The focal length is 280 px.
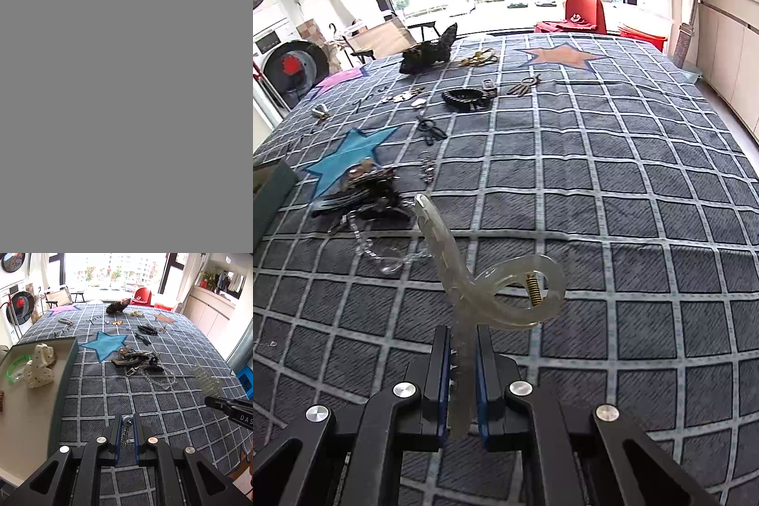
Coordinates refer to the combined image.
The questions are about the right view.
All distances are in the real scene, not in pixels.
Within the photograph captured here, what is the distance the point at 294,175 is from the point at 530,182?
26.9 cm

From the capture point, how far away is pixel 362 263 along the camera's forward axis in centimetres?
18.4

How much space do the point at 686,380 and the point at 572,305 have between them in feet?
0.27

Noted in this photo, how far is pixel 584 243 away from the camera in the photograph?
175 mm

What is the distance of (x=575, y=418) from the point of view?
7.2 centimetres

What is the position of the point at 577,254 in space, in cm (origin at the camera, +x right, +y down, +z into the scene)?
(4.4, 0.0, 17.1)

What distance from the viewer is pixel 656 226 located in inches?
6.92

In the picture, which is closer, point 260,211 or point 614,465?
point 614,465

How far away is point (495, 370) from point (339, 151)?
312 mm

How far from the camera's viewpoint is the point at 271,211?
0.749ft

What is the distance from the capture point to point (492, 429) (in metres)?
0.07

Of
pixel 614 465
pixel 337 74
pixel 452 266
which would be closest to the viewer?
pixel 614 465

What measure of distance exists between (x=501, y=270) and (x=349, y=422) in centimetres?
7.8

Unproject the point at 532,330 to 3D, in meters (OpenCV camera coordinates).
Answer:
(0.015, 0.041, 0.149)

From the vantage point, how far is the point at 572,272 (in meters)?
0.17

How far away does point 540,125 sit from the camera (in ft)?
0.80

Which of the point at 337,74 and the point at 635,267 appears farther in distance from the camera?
the point at 337,74
